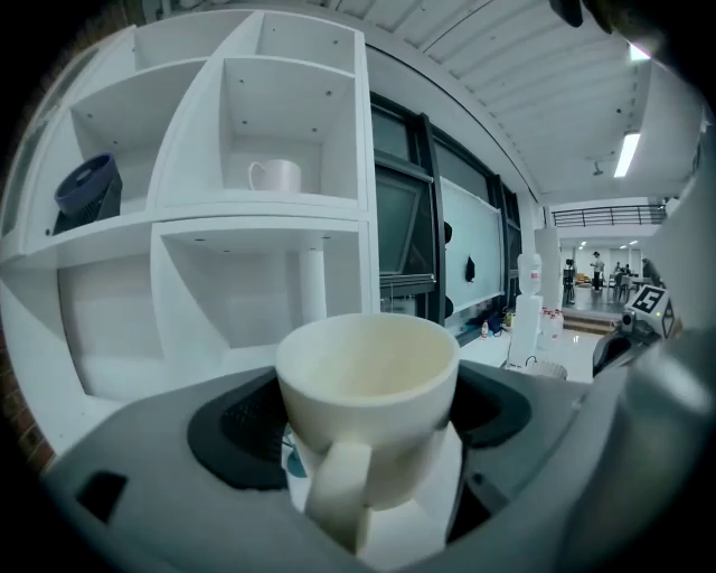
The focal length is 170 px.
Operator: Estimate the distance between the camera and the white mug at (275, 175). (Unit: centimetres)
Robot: 23.8
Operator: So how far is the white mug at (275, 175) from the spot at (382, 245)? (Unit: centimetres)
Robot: 90.3
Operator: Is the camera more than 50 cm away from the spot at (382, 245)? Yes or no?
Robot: yes
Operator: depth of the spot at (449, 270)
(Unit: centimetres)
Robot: 141.0
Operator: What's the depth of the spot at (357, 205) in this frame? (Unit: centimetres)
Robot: 23.0
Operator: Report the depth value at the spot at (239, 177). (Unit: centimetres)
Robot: 34.3
